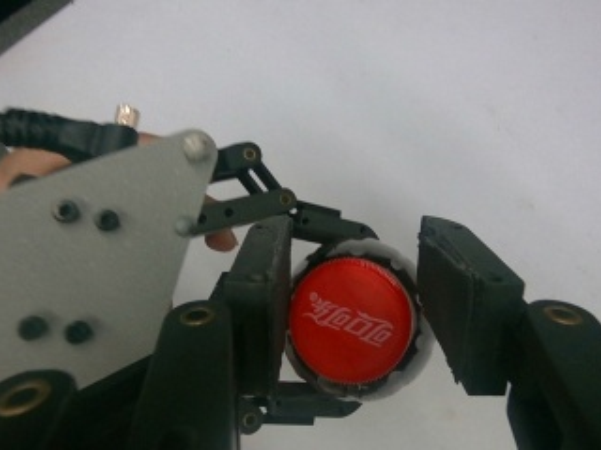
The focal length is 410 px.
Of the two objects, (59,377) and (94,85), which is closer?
(59,377)

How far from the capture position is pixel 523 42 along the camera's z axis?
0.310 m

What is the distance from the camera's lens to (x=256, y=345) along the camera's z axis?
0.077m

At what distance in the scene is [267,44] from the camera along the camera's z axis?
0.341 metres

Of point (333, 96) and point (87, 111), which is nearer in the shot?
point (333, 96)

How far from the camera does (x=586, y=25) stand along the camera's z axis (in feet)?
1.002

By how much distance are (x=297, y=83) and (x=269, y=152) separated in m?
0.063

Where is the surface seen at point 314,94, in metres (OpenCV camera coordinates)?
(0.012, -0.105, 0.327)

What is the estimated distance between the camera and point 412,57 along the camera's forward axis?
321 millimetres

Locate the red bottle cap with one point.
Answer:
(352,325)

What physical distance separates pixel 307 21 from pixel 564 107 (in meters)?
0.214

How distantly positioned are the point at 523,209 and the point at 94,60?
373 mm

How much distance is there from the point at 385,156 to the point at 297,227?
0.171 meters

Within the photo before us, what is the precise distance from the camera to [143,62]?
1.167 ft

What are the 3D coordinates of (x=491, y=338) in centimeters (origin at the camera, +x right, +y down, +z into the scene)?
(3.6, 2.1, 7.5)

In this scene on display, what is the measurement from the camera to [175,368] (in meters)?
0.059

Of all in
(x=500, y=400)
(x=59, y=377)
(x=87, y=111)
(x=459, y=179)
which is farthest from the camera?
(x=87, y=111)

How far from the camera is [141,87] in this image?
0.351m
